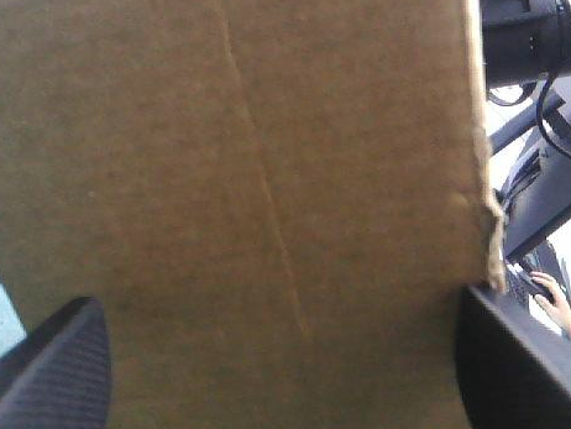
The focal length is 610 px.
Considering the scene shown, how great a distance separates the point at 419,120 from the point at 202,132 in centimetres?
3.8

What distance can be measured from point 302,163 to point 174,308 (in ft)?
0.131

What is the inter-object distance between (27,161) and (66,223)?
1.4cm

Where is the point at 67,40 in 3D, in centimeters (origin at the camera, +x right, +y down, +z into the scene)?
(-3.6, -2.9, 10.0)

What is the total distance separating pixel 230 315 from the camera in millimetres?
123

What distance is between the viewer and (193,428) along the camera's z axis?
136mm

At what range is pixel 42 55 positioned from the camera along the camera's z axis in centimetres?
10.2

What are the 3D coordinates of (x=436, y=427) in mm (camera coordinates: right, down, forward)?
(31, 44, 132)

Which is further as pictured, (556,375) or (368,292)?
(368,292)

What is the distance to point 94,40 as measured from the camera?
0.100m

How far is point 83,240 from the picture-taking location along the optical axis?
0.385 feet

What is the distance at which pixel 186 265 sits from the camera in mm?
118

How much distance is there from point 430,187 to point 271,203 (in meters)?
0.029

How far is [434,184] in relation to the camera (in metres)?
0.109

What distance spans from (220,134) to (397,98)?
0.102 ft

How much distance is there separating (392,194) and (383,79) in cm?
2.1

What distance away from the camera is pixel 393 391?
0.128m

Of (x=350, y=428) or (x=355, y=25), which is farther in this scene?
(x=350, y=428)

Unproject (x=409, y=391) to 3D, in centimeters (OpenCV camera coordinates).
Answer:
(2.5, 3.6, 12.8)

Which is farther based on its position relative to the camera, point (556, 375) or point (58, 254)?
point (58, 254)

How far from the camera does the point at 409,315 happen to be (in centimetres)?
12.1
